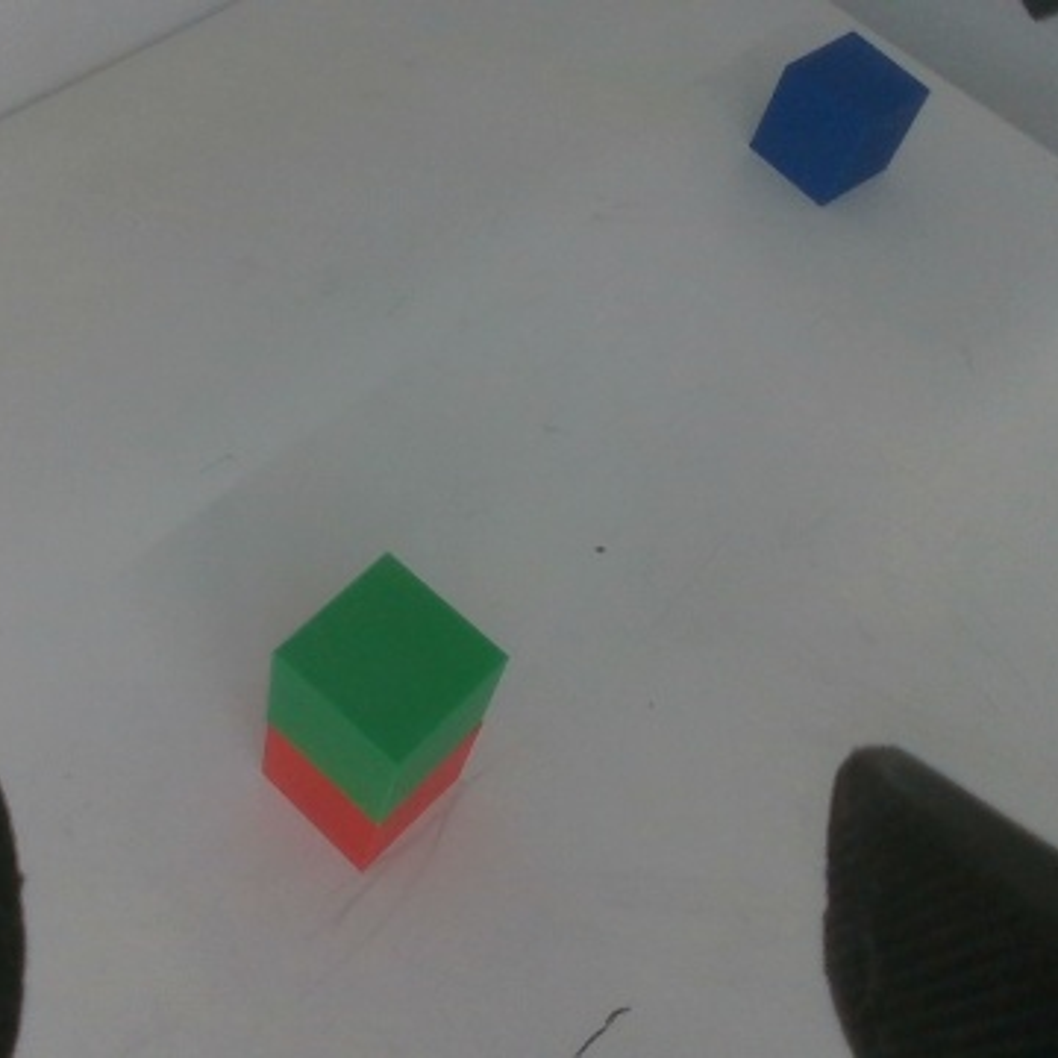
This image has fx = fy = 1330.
Query: For someone facing the lens head-on, which arm, left or right, would have to reach across their body to touch the blue cube at (847, 98)?
Result: right
Query: If this picture were rotated 90 degrees counterclockwise, which of the blue cube at (847, 98) or the green cube at (383, 671) would be further left?
Result: the blue cube
Query: After exchanging the positions of the blue cube at (847, 98) and the green cube at (383, 671), would the camera see the green cube at (383, 671) as the more distant of the two?
Result: yes
Query: Scanning the photo from top to bottom, which of the blue cube at (847, 98) or the green cube at (383, 671) would you reach last?
Result: the green cube
Query: If this shot were displayed mirrored, like a selfie preview, is the blue cube at (847, 98) on the right or left of the green cube at (383, 671)?
Result: left
Query: Which of the blue cube at (847, 98) or the green cube at (383, 671) would a ball rolled straight from the camera at constant speed hit first, if aimed at each in turn?
Result: the green cube
